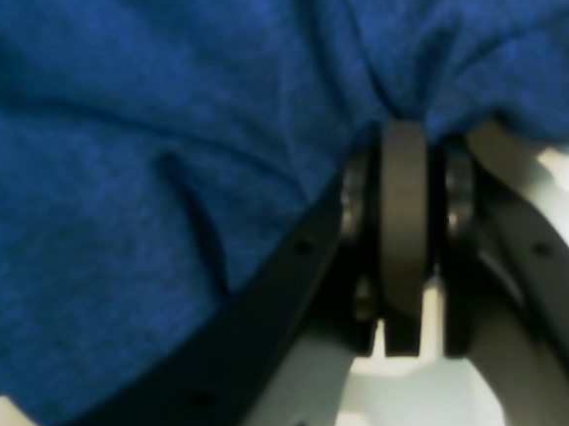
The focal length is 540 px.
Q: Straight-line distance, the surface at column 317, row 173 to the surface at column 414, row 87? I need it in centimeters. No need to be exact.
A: 3
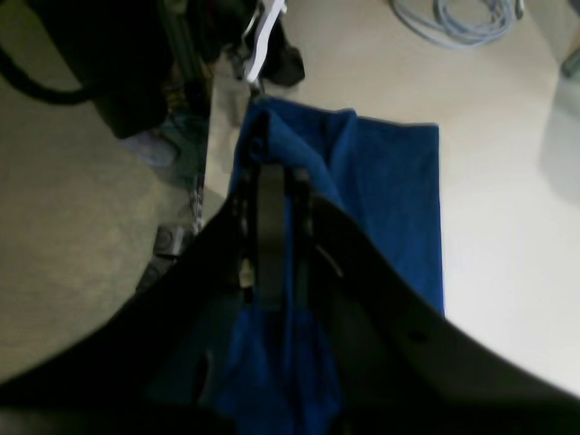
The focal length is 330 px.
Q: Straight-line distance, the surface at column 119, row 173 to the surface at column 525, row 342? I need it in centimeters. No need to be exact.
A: 114
